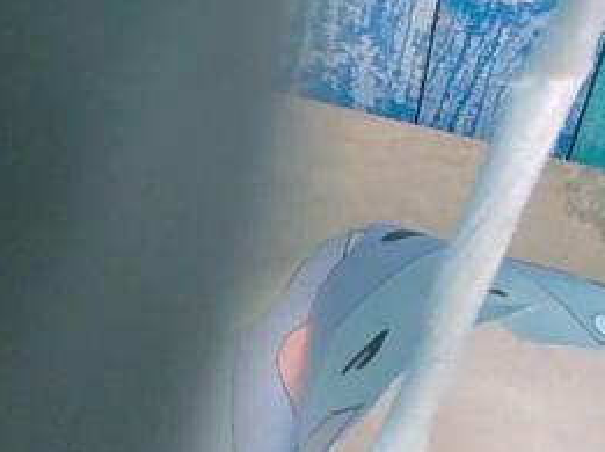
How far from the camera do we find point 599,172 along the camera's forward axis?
52.9 centimetres

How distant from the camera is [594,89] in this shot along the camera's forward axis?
52.1 cm

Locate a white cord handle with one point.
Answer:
(569, 56)

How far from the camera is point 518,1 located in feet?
1.642

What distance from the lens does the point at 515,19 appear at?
508 mm

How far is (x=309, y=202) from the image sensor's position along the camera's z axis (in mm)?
492

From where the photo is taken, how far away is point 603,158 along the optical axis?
54.8 cm
